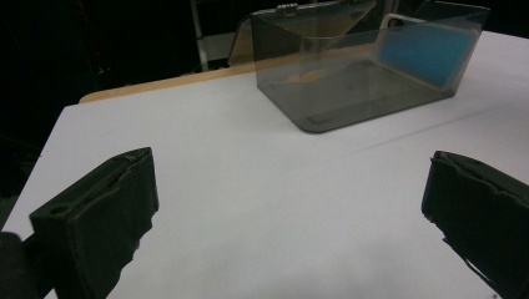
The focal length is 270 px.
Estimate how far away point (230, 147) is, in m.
0.275
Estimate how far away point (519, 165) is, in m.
0.232
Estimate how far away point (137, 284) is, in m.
0.165
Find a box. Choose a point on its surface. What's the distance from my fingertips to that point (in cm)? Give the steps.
Where the fingertips would meet: at (289, 165), depth ≈ 11.2 cm
Box: at (361, 59), depth ≈ 25.1 cm
Ahead = object depth - fingertip depth = 25.1 - 11.2 = 13.9 cm
Right of the fingertips ≈ 8.1 cm
Down from the fingertips ≈ -9.1 cm
Straight-line distance = sqrt(ahead^2 + right^2 + down^2) = sqrt(13.9^2 + 8.1^2 + (-9.1)^2) = 18.5 cm
